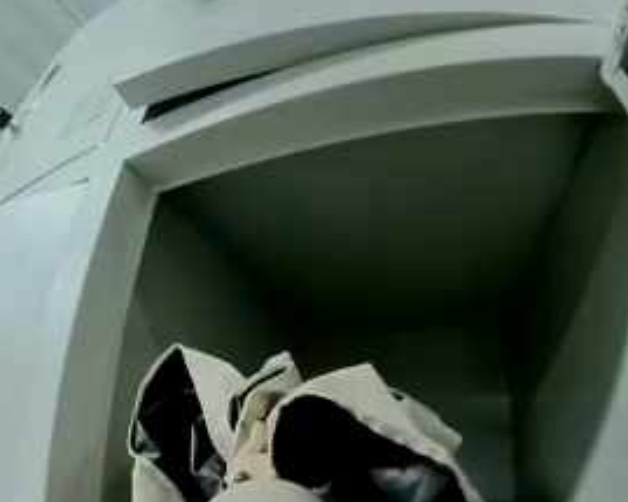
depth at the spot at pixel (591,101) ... 142 mm.
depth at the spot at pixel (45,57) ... 1562 mm.
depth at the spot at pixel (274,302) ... 369 mm.
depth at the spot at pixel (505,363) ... 411 mm.
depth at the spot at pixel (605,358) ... 164 mm.
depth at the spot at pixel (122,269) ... 176 mm.
